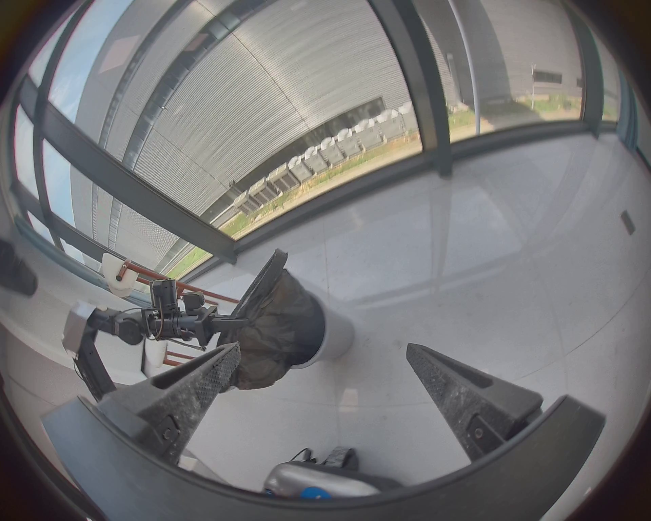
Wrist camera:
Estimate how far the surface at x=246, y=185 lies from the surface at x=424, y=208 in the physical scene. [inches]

35.5 inches.

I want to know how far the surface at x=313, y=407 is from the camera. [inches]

22.2 inches.

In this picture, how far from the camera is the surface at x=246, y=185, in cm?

87.9 centimeters.

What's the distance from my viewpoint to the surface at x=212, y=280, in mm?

1372 millimeters.

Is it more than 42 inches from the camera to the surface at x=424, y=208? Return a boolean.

False

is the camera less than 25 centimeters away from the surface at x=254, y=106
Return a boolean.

False

